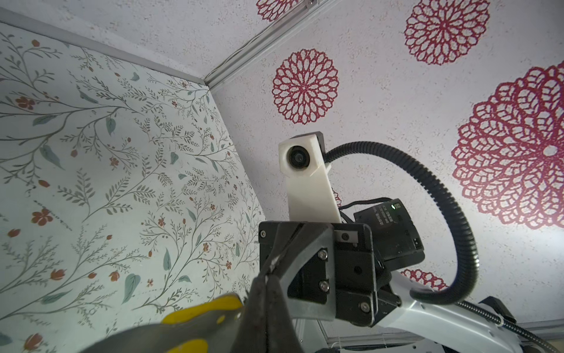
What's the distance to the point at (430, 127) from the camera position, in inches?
21.6in.
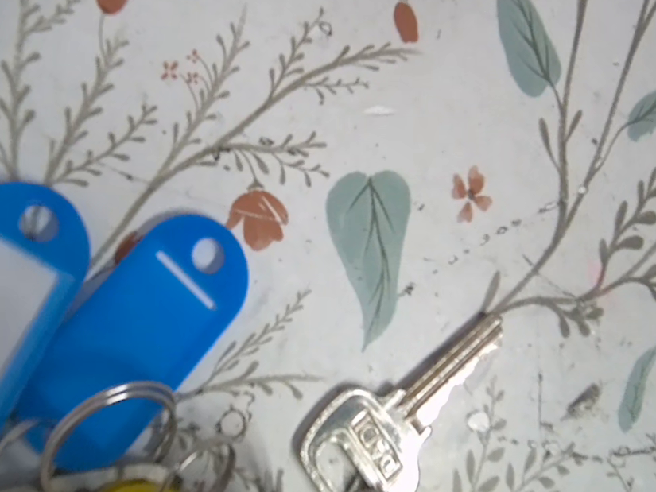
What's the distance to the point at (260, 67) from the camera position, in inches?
4.2in.
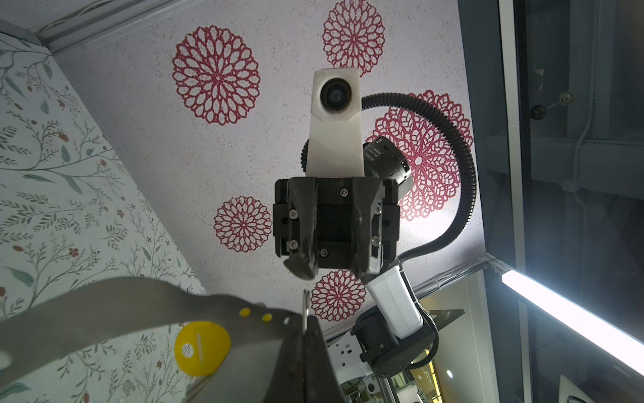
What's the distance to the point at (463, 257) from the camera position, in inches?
34.3in.
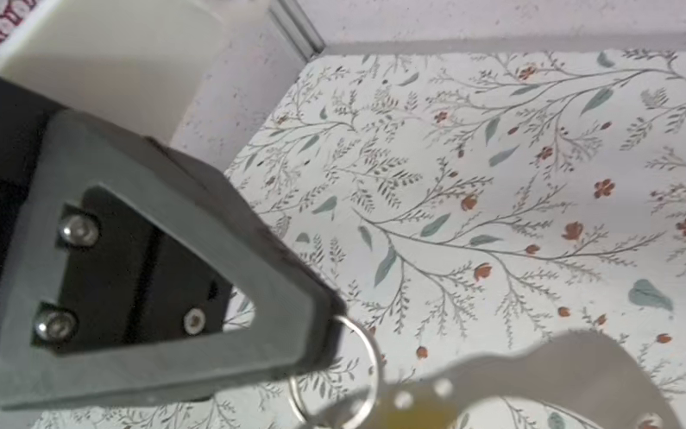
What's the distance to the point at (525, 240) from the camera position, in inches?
16.8in.
